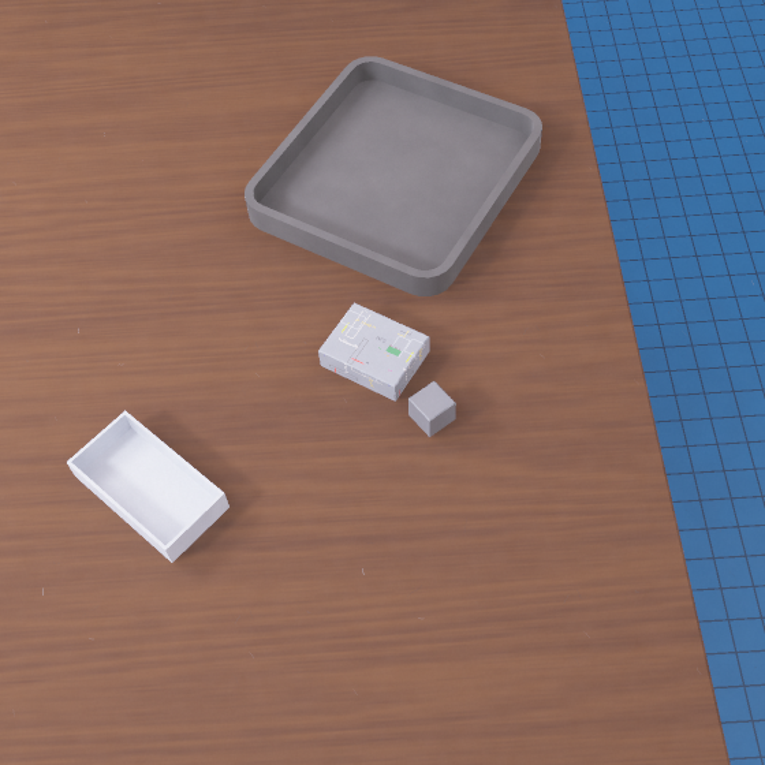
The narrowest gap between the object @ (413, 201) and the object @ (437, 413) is 90 mm.
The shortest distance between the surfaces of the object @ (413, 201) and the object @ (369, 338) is 39 mm.
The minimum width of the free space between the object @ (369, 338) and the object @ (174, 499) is 122 mm.
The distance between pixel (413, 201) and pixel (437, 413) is 211 mm.
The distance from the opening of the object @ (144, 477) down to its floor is 18 mm.
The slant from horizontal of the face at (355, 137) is 0°.
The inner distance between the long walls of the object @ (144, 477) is 48 mm.
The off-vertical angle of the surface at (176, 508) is 90°.
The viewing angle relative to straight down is 33°.
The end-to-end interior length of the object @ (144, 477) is 94 mm.
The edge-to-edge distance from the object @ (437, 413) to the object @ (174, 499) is 139 mm.
